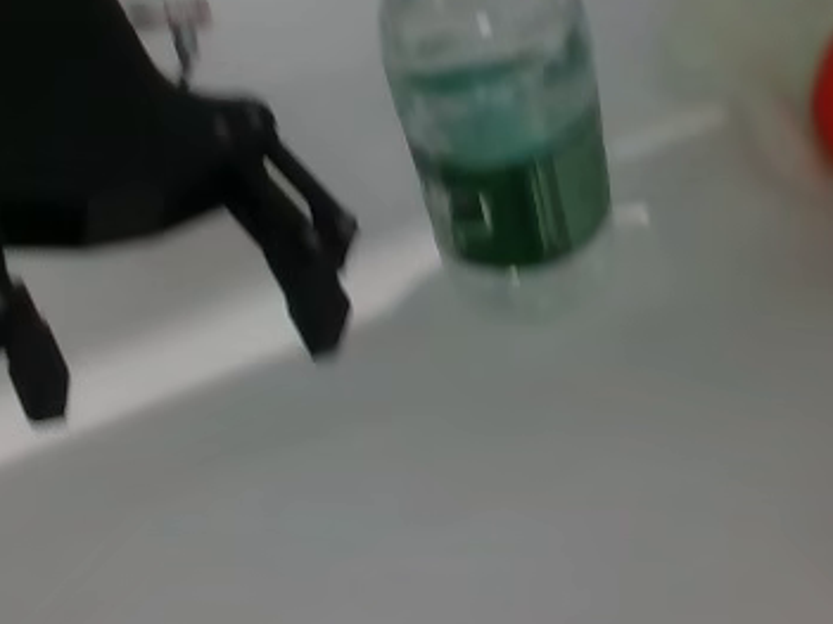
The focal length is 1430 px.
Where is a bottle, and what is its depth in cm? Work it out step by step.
Pixel: (480, 22)
Edges: (385, 70), (590, 40)
Size in the image = √((590 − 385)² + (70 − 40)²) = 207 px
Real size ≈ 5.9 cm
Depth = focal length × real size / size in the image = 1430 × 5.9 / 207 = 40.8 cm
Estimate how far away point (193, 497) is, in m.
0.453
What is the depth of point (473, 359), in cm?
46.8
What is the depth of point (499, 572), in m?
0.418
